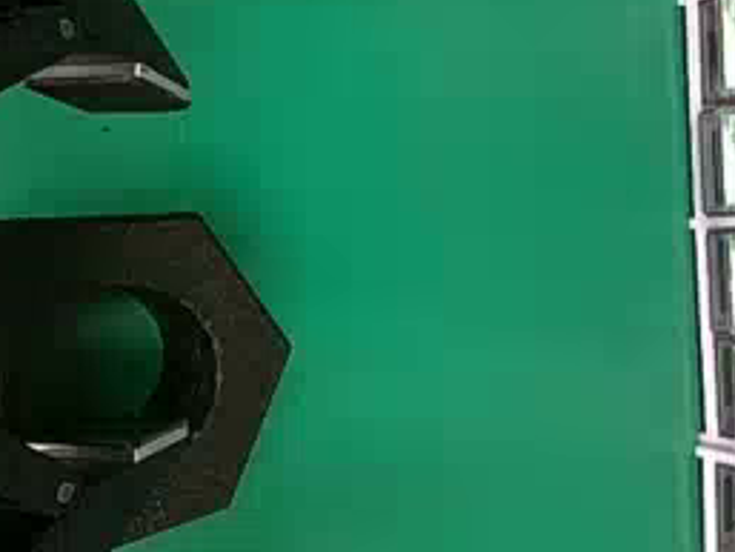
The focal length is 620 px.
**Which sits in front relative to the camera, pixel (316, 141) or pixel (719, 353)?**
pixel (316, 141)

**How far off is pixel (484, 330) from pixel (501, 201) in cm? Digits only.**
7.1

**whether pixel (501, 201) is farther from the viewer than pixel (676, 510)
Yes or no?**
no

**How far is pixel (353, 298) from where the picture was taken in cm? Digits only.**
29.0

